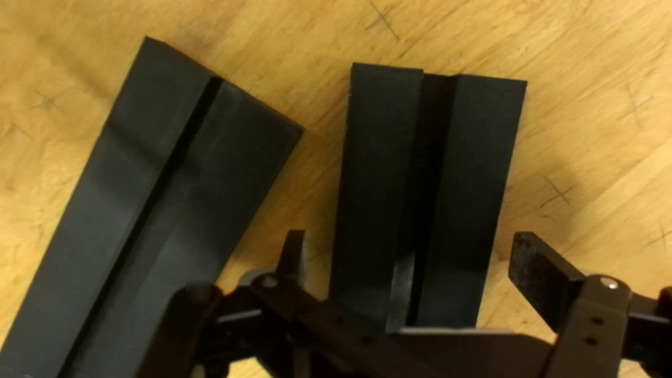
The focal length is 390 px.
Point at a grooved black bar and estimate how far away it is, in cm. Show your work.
Position in the image: (166, 82)
Endpoints: (68, 203), (133, 234)
Span in the image = sqrt((133 - 68)**2 + (234 - 203)**2) = 72 px
Actual span ~ 2.6 cm
Distance from the camera = focal length * actual span / span in the image = 390 * 2.6 / 72 = 14.1 cm
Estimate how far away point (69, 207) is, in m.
0.149
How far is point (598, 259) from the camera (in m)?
0.174
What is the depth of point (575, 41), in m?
0.150
